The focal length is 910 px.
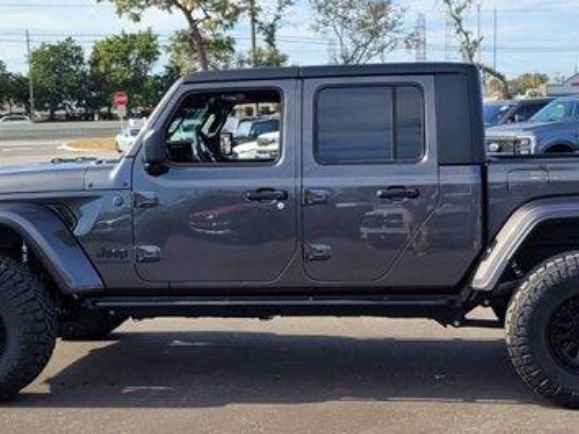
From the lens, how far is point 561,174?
16.9ft

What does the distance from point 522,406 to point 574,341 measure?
0.49 metres

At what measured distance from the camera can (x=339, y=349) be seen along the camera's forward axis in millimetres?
6680

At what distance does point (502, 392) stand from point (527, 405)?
0.96 feet

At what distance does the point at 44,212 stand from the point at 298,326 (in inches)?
103

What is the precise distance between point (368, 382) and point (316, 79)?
194 centimetres

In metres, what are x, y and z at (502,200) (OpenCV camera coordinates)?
(1.24, -0.10, 5.20)

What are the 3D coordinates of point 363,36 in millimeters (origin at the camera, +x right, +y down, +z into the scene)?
(3851, -9254, 46996)

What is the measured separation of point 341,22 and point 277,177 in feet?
141

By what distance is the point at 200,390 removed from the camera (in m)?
5.72

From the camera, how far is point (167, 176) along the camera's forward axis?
551 cm

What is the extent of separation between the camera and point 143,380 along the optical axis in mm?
6002

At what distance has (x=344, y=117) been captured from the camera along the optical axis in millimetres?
5447

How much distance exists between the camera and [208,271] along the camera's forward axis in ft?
18.0

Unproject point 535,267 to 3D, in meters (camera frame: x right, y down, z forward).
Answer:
(1.45, 0.30, 5.25)

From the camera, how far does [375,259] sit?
17.4ft

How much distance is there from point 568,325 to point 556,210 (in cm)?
67

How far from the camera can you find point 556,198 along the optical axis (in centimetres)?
515
